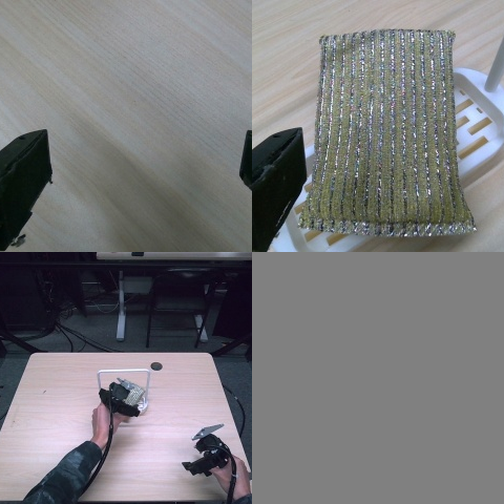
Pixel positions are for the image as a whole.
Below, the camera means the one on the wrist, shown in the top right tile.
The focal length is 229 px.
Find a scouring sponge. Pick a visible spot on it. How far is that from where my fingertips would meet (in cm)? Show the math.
Where the fingertips would meet: pixel (405, 141), depth ≈ 11.4 cm
Scouring sponge: pixel (386, 130), depth ≈ 13.2 cm
Forward = object depth − fingertip depth = 13.2 − 11.4 = 1.8 cm
Right of the fingertips ≈ -0.9 cm
Down from the fingertips ≈ -0.5 cm
Distance = √(forward² + right² + down²) = √(1.8² + (-0.9)² + (-0.5)²) = 2.1 cm
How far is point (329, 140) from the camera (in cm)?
13.2
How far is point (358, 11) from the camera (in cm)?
23.2
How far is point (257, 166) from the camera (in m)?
0.07
